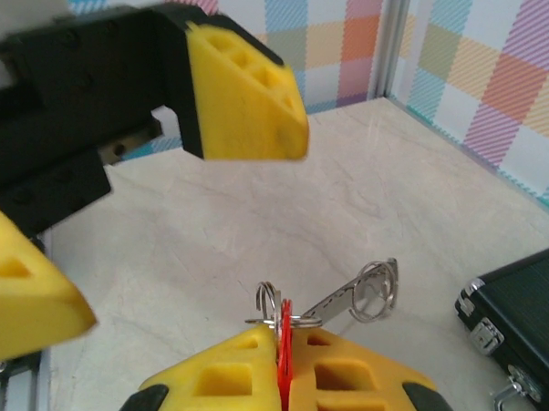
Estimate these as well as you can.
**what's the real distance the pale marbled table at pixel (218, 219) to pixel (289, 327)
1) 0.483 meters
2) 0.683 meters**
1

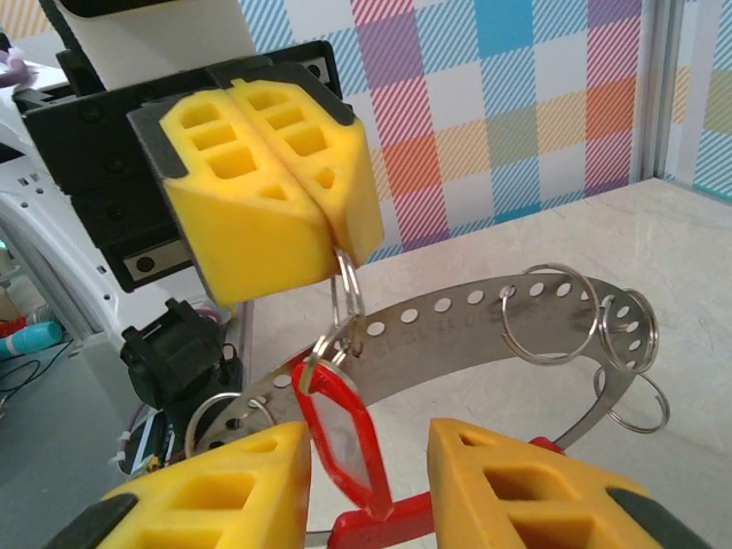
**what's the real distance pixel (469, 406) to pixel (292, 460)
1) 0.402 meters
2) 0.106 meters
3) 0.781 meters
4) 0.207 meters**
1

